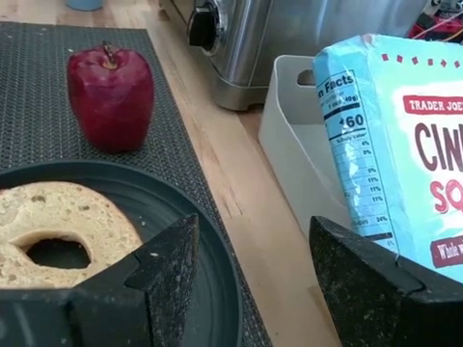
1. A curtain is lowered over the photo from its top edge. Which of the bagel or the red apple gets covered first?
the red apple
2. Would turning the camera right swing it toward or away from the bagel?
away from
3. Which direction word would guide someone correctly about where the bagel is relative to the red apple, right or left?
left
4. If the red apple were pushed directly toward the centre of the photo, which way would it move in the image, right or left?
right
